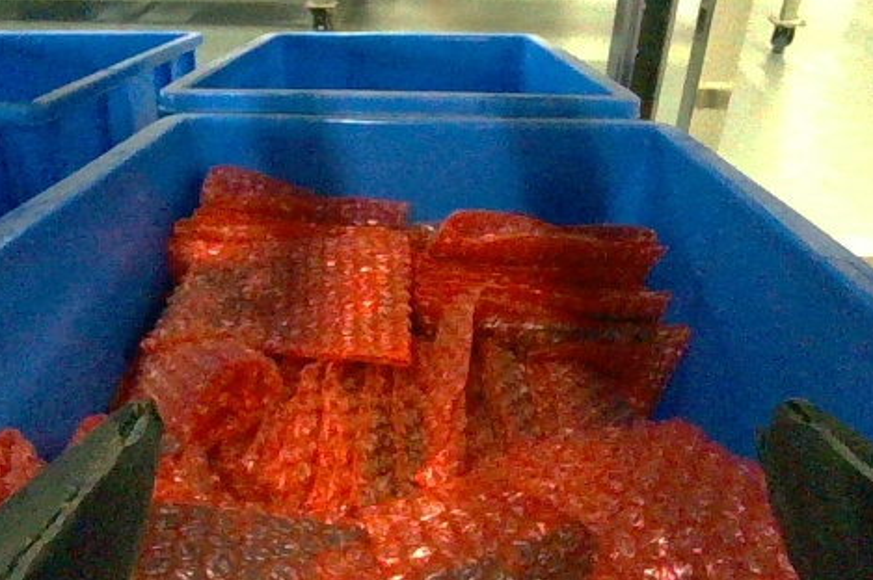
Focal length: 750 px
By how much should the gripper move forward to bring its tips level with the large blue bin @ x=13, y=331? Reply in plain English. Still 6 in.
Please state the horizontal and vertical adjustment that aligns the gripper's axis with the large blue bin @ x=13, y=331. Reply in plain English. Go 6 in to the left and 4 in down.
